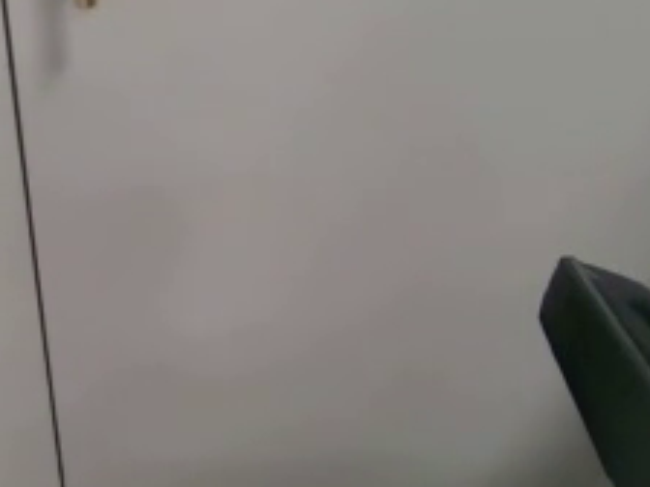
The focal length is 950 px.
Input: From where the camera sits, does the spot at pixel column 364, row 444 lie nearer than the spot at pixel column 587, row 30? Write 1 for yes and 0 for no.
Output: 0
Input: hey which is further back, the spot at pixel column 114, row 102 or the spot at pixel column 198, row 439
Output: spot at pixel column 198, row 439
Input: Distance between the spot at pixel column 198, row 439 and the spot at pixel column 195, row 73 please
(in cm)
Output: 27.8
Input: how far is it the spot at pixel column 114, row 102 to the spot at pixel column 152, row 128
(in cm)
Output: 2.5
